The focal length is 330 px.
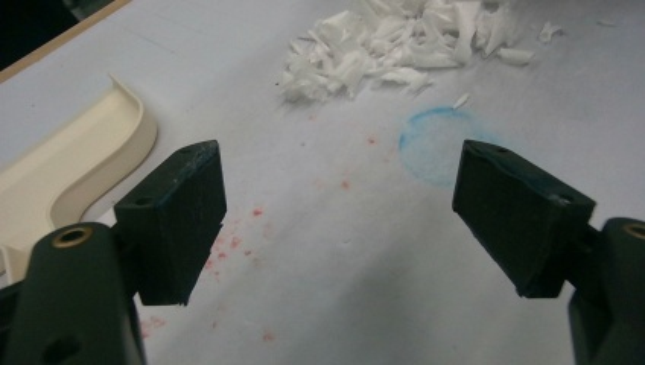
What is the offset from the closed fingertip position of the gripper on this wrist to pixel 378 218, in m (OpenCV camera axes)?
(0.020, 0.020, 0.040)

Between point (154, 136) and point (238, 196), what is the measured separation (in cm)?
8.2

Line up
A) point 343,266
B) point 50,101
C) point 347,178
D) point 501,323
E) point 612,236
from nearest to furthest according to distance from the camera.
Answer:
point 612,236, point 501,323, point 343,266, point 347,178, point 50,101

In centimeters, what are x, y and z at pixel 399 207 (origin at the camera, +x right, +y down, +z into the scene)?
(3.4, 1.1, 14.8)

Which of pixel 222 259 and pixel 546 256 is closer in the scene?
pixel 546 256

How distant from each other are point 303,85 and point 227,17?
0.486 feet

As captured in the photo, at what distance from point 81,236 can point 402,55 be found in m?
0.19

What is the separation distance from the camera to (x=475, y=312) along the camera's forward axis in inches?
4.64

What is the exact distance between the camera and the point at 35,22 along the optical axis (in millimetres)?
1280

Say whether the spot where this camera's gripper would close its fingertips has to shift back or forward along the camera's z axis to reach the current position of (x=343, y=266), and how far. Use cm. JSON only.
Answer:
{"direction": "forward", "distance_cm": 3.1}

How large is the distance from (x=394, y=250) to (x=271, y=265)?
0.05 metres

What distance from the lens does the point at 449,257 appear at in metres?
0.13

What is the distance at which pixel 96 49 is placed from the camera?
318 millimetres

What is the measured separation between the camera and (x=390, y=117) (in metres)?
0.18

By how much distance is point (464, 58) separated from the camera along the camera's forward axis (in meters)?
0.19

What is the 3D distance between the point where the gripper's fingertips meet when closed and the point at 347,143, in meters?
0.07

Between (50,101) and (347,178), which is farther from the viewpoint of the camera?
(50,101)

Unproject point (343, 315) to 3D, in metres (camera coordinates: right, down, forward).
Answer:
(0.008, 0.051, 0.128)

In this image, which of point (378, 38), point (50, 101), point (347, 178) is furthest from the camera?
point (50, 101)

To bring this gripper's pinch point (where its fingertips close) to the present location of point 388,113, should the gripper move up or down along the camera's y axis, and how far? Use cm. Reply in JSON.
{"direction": "up", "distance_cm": 3.4}

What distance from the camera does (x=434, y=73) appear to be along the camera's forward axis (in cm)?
19.0

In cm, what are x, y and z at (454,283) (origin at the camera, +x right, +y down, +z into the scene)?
(5.0, 3.8, 12.5)

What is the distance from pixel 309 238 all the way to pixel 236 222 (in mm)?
40

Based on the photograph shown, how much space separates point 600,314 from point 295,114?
16.5cm

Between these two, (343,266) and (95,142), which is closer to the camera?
(343,266)

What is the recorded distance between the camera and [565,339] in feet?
0.35

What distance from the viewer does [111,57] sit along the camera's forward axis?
0.30 m
